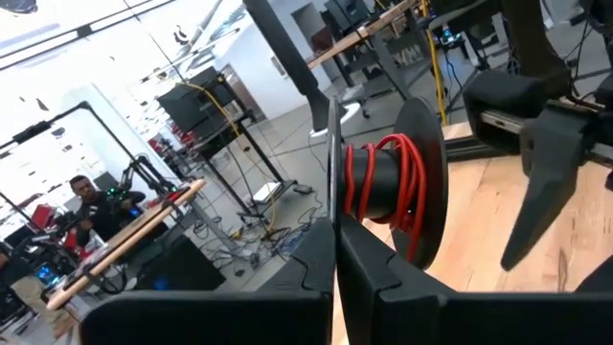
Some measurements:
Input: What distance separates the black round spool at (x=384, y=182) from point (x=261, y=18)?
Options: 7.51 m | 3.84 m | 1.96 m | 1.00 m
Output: 1.96 m
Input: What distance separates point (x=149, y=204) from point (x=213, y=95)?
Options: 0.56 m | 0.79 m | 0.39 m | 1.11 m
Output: 1.11 m
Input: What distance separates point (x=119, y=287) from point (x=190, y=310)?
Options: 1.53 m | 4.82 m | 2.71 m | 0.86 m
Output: 2.71 m
